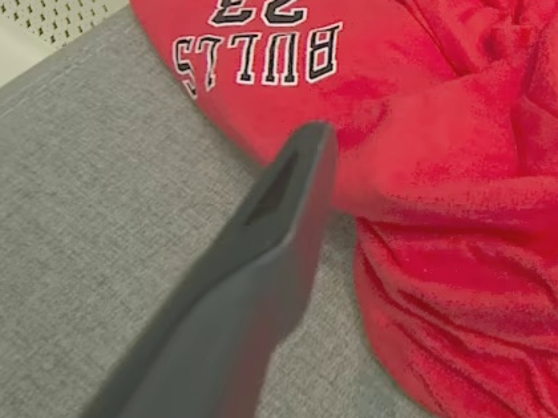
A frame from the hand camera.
<question>Quick one: depth of the point at (x=254, y=151)? Reply in plain English.</question>
<answer>The point at (x=254, y=151) has a depth from the camera of 20.0 cm.</answer>
<question>Distance of the point at (x=7, y=161) from the lens? Reply in plain English.</question>
<answer>The point at (x=7, y=161) appears at a camera distance of 22.2 cm.</answer>
<question>How far off is the point at (x=173, y=108) from whoever took this picture? Reply in plain English.</question>
<answer>The camera sees the point at (x=173, y=108) at a depth of 23.0 cm.</answer>
